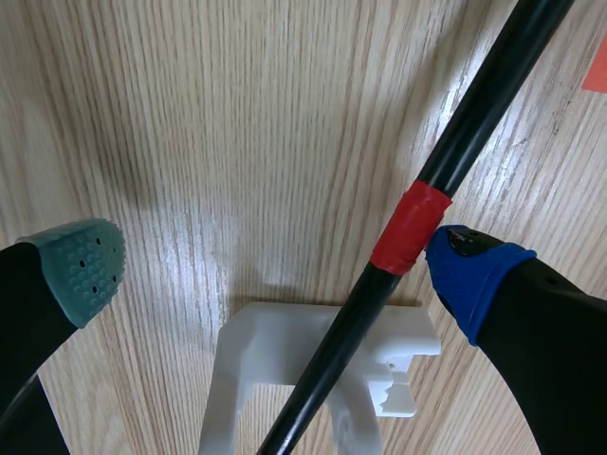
Point to a white plastic cradle, then give the depth in mm.
Answer:
(x=285, y=360), 146mm
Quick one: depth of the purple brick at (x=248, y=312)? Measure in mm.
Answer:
No purple brick in view.
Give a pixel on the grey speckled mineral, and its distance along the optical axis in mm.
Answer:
Not in the image.
